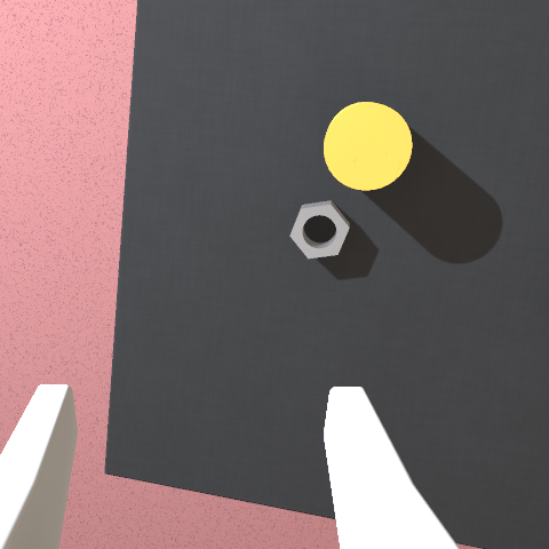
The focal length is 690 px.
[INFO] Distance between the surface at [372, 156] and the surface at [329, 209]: 5.4 cm
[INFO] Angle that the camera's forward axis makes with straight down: 15 deg
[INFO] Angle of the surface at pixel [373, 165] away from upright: 90 deg
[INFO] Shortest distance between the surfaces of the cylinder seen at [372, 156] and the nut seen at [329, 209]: 1.8 cm
